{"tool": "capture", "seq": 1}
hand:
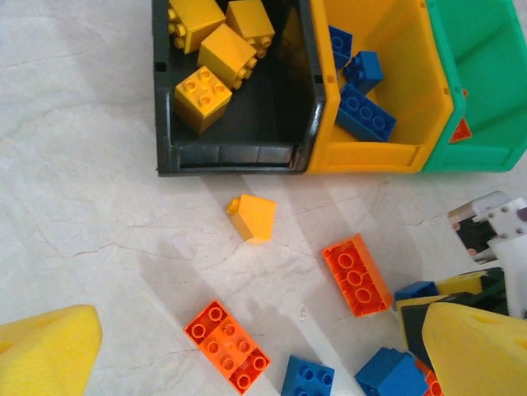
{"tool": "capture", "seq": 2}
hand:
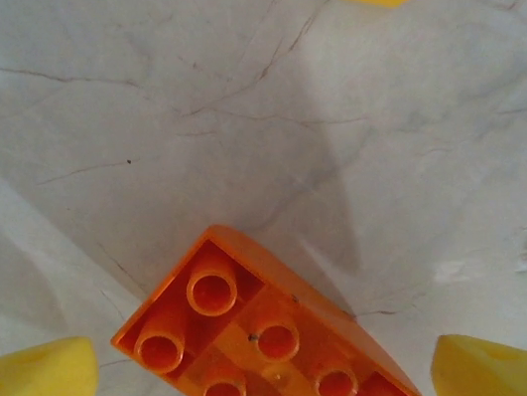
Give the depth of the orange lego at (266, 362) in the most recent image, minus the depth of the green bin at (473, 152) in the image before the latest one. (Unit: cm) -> -23.5 centimeters.
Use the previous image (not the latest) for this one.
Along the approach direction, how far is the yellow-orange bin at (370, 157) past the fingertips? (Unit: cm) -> Around 20.3 centimeters.
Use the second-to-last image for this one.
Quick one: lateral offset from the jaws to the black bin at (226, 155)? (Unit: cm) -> Left: 2.5 centimeters.
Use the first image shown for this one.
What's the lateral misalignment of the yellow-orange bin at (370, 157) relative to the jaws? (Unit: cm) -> Right: 9.8 centimeters.
